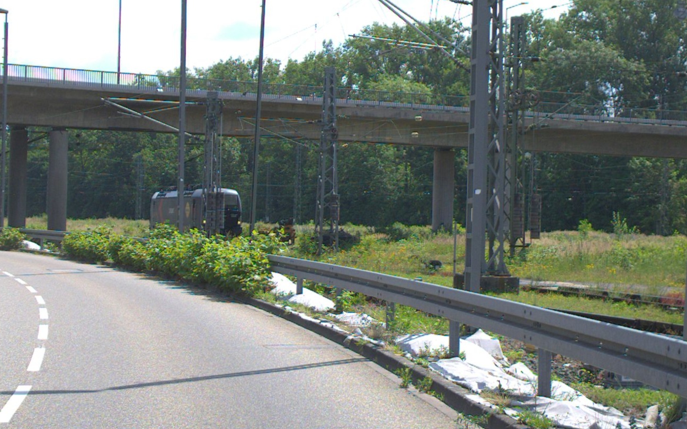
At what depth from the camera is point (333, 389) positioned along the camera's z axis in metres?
15.8

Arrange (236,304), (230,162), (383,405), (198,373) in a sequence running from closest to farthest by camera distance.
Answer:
(383,405)
(198,373)
(236,304)
(230,162)

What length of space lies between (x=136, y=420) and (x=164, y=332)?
9.96 metres

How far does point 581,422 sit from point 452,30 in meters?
32.0

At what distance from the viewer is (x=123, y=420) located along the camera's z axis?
13.2 metres

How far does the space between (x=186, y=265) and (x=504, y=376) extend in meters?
25.6

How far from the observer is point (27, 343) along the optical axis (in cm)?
2099

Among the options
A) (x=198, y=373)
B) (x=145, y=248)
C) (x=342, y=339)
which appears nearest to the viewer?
(x=198, y=373)

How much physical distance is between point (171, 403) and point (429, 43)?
3135 centimetres

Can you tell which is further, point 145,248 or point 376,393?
point 145,248

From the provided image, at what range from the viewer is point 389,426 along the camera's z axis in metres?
13.1

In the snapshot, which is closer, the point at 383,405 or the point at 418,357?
the point at 383,405

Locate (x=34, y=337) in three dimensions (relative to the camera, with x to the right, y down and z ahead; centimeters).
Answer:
(-373, 148, 2182)

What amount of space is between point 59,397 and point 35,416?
1.44 m

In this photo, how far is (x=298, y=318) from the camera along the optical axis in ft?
85.1

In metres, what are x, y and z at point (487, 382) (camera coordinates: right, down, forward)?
(1.22, 1.42, 15.45)

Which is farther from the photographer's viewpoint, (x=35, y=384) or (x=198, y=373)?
(x=198, y=373)

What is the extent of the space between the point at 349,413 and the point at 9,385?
141 inches

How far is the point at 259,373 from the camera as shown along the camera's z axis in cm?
1726

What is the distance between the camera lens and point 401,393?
50.6ft

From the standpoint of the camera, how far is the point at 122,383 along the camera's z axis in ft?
52.8

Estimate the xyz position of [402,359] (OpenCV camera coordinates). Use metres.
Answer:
(0.60, 1.45, 18.32)

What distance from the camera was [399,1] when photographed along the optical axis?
4482 centimetres
